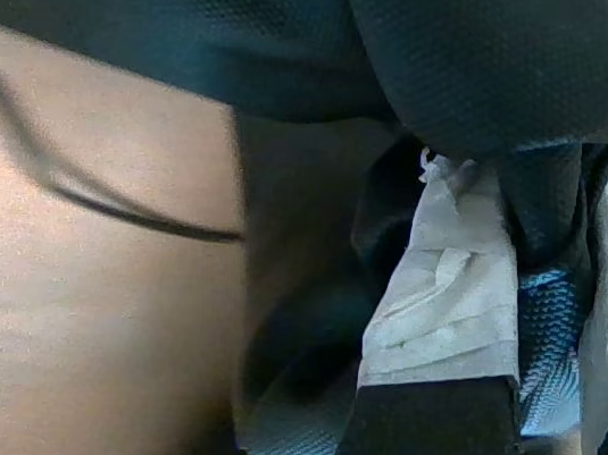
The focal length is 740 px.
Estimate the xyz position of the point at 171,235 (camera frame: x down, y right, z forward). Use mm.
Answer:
(5, -100, 626)

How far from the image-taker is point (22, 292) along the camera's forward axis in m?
0.656

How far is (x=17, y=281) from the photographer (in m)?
0.655

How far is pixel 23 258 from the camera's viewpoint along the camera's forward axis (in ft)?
2.128

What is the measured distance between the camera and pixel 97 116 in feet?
1.998

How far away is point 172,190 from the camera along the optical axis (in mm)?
618

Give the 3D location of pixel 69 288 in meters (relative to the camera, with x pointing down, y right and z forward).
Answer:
(0.046, -0.177, 0.641)

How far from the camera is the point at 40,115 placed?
1.960 ft

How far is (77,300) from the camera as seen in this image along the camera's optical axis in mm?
643

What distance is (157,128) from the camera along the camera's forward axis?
2.002ft

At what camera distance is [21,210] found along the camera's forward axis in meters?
0.630

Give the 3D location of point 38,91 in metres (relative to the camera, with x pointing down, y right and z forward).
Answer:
(-0.101, -0.189, 0.587)
